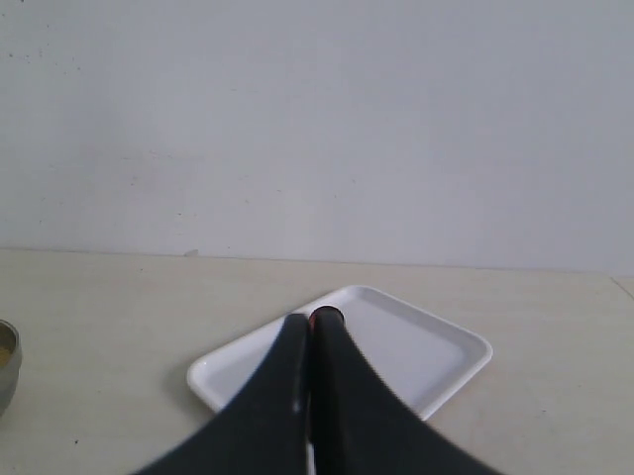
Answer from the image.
> Give me the depth of the surface at (156, 68).
617 mm
> Need depth of the surface at (557, 312) from the camera.
582 mm
> Could you check which is nearer to the camera, the surface at (496, 350) or the surface at (52, 95)?
the surface at (496, 350)
> i need the depth for the surface at (475, 168)
633 mm
> Next, the distance between the surface at (52, 95) and the surface at (496, 350).
619 mm
